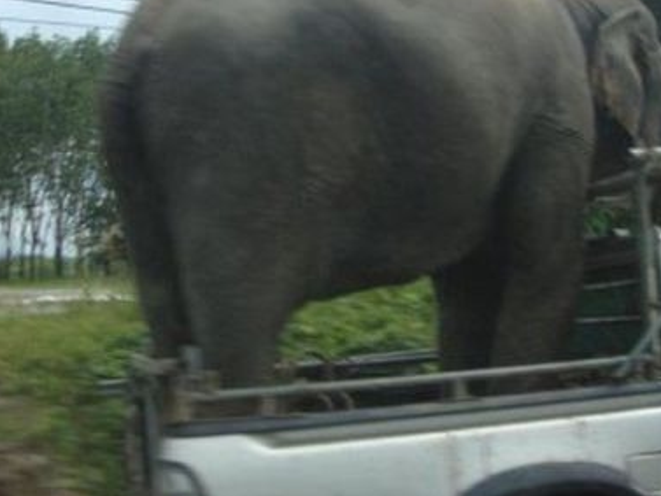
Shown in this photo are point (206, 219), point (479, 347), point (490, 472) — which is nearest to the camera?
point (490, 472)

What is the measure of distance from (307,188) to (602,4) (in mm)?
2256

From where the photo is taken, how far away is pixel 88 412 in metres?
10.7

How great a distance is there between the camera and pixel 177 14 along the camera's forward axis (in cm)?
597

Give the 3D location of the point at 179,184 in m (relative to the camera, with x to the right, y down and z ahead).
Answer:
(-0.58, -0.24, 5.88)

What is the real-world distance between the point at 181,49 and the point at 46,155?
199 ft

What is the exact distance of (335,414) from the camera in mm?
4711

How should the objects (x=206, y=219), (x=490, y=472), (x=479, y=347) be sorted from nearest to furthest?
(x=490, y=472), (x=206, y=219), (x=479, y=347)

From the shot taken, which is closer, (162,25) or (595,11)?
(162,25)

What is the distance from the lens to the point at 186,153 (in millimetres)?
5838

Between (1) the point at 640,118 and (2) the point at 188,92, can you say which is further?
(1) the point at 640,118

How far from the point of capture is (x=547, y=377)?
5.82 meters

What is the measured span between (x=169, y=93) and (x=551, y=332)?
1915 millimetres

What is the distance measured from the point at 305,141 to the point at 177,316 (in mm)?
916

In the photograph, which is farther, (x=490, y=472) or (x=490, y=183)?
(x=490, y=183)

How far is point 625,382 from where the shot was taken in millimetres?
5241

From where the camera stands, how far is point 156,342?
6.29 metres

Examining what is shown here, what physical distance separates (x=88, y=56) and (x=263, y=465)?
6017cm

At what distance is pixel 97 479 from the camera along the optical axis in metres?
9.95

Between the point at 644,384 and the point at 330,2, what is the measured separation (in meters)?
2.02

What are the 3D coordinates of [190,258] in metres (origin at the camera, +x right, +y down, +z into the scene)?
(-0.54, 0.04, 5.82)

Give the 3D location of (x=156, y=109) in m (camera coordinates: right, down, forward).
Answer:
(-0.68, -0.54, 5.90)

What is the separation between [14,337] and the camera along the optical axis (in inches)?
487
